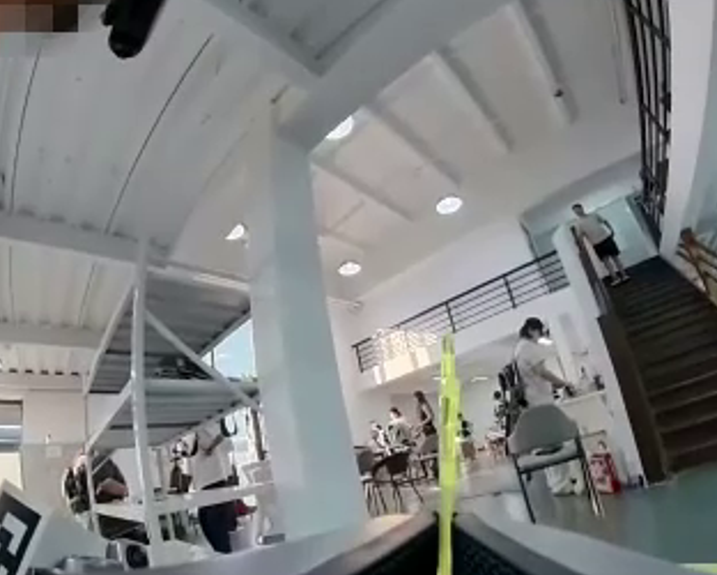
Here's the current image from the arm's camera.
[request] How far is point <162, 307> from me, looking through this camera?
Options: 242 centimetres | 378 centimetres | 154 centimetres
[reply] 154 centimetres
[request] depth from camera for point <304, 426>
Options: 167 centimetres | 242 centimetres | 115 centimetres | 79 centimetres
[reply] 115 centimetres
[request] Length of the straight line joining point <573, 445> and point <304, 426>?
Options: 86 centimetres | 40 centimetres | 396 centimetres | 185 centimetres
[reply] 185 centimetres
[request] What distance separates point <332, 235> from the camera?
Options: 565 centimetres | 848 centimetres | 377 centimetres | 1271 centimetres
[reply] 848 centimetres
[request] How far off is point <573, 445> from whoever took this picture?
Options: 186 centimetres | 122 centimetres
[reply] 186 centimetres
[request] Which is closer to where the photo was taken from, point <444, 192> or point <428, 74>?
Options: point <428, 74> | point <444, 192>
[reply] point <428, 74>
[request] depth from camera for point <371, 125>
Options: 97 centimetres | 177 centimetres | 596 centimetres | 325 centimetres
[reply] 596 centimetres
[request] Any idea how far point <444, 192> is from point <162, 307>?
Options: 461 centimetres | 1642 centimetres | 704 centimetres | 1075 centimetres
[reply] 704 centimetres
